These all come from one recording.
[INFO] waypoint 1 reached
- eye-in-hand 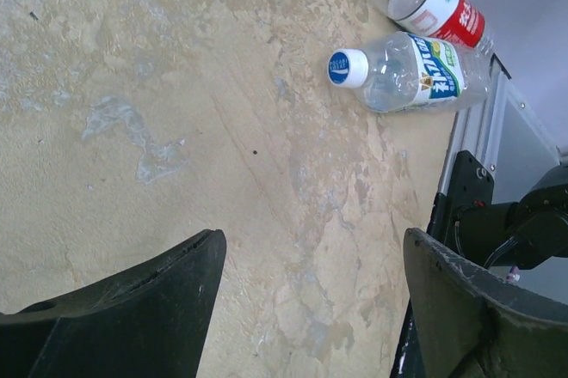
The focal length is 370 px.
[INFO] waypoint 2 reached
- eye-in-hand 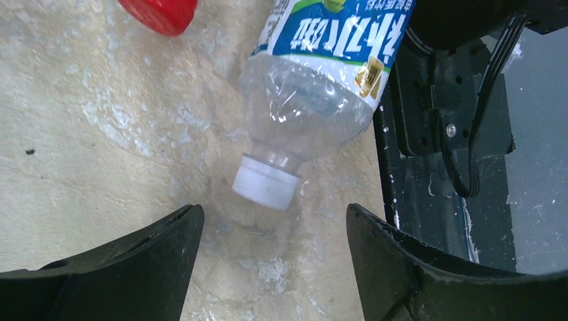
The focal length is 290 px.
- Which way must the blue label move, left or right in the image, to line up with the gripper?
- left
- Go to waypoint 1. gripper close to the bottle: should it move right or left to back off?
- left
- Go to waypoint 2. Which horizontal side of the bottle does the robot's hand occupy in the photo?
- left
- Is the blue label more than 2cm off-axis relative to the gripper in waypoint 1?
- yep
